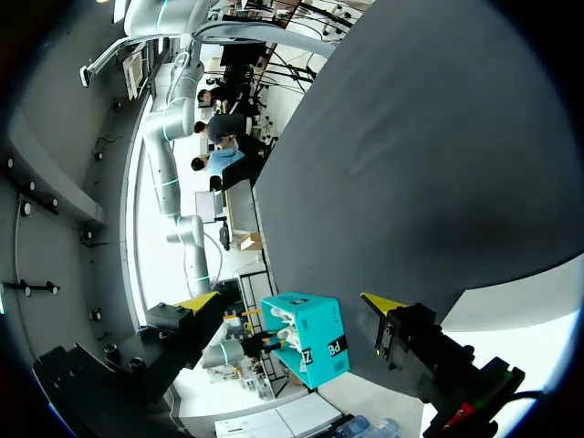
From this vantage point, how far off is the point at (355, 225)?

Somewhere near 18.3 inches.

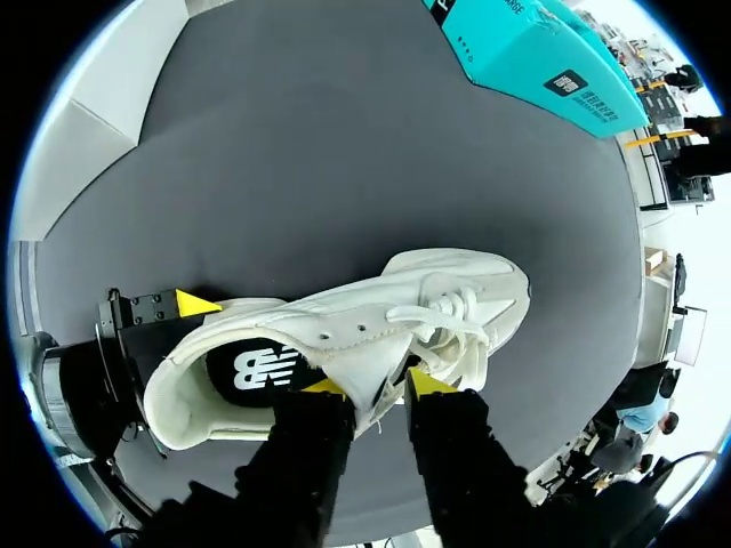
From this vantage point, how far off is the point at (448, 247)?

Somewhere near 8.4 inches.

